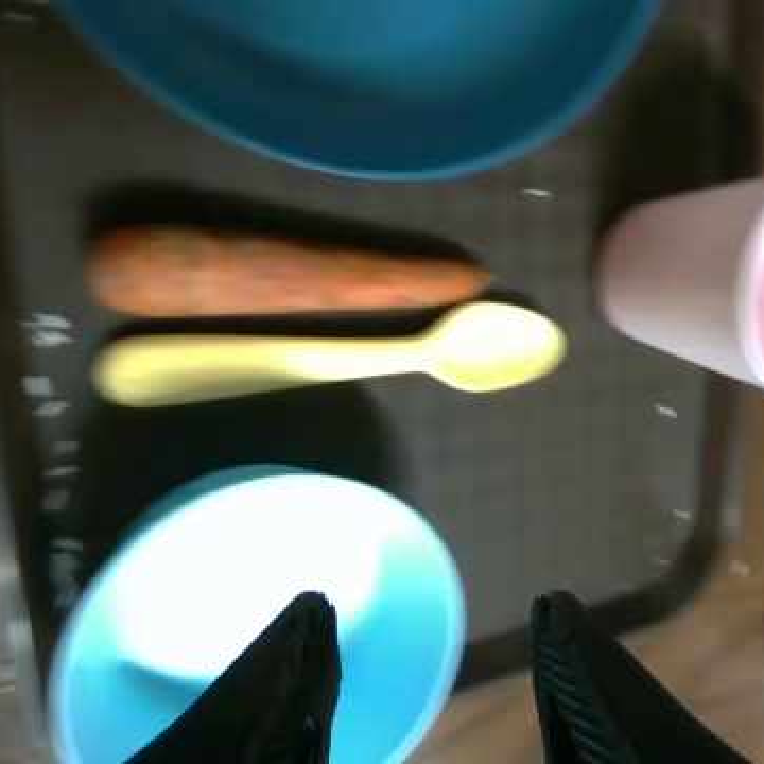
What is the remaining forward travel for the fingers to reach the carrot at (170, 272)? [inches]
4.5 inches

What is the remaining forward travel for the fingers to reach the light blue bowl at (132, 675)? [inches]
3.6 inches

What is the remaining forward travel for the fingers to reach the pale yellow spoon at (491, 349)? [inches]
6.6 inches

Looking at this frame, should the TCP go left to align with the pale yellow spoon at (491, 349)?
nope

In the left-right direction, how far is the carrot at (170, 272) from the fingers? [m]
0.071 meters to the left

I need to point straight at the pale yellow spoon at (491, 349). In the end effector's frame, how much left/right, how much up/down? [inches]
0.9 inches to the right, 1.2 inches down

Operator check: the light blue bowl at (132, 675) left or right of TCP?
left

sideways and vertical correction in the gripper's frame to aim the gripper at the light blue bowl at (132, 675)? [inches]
3.8 inches to the left, 4.5 inches down

